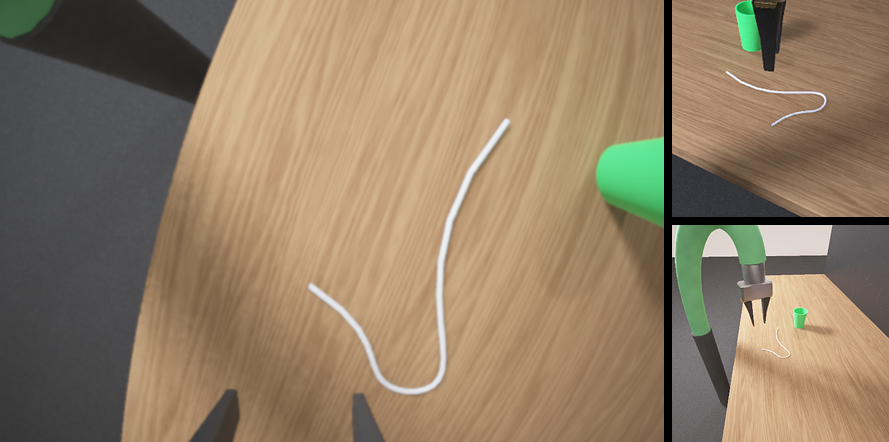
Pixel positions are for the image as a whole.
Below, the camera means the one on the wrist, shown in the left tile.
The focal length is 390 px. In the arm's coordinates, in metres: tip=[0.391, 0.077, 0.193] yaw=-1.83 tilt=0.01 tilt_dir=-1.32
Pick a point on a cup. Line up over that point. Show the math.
Cup: pixel (654, 182)
Going straight down, the gripper lands at: (307, 283)
Offset right in the image ≈ 0.211 m
Offset up in the image ≈ 0.081 m
Image right, in the arm's axes = (cos(yaw), sin(yaw)) = (cos(-1.83), sin(-1.83)) = (-0.256, -0.967)
Image up, in the arm's axes = (-sin(yaw), cos(yaw)) = (0.967, -0.256)
Move = offset right × image right + offset up × image up = 0.211 × (-0.256, -0.967) + 0.081 × (0.967, -0.256) = (0.024, -0.225) m
Target = tip + move = (0.391, 0.077) + (0.024, -0.225) = (0.415, -0.148) m
Distance to move = √(0.024² + (-0.225)²) = 0.226 m
Lined up before moving (within 0.02 m)? 0.226 ≥ 0.02, so no
